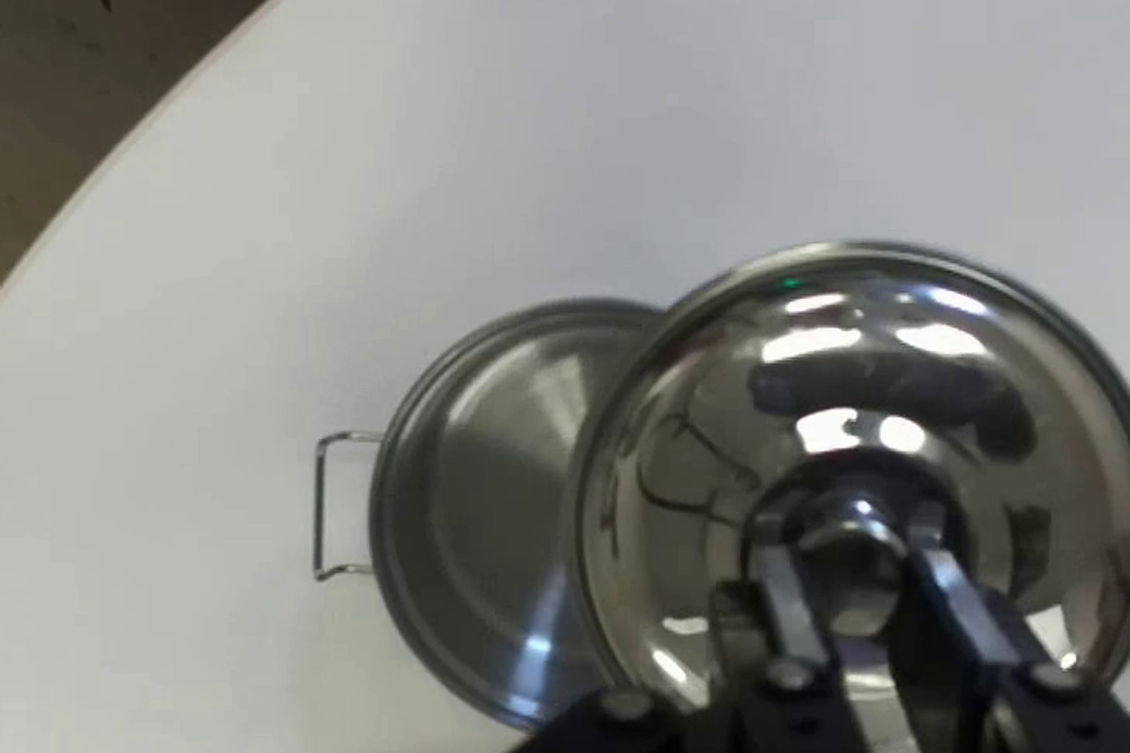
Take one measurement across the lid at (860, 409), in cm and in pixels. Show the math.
Real size ≈ 5.9 cm
Edges: (851, 244), (874, 625)
Apparent size = √((874 − 851)² + (625 − 244)²) = 382 px
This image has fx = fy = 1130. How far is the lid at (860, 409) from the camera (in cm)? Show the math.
Depth = focal length × real size ÷ apparent size = 1130 × 5.9 ÷ 382 = 17.5 cm
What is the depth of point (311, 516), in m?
0.290
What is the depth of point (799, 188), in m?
0.270
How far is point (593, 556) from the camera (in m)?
0.190
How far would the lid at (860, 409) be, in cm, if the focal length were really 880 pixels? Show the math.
Depth = focal length × real size ÷ apparent size = 880 × 5.9 ÷ 382 = 13.6 cm
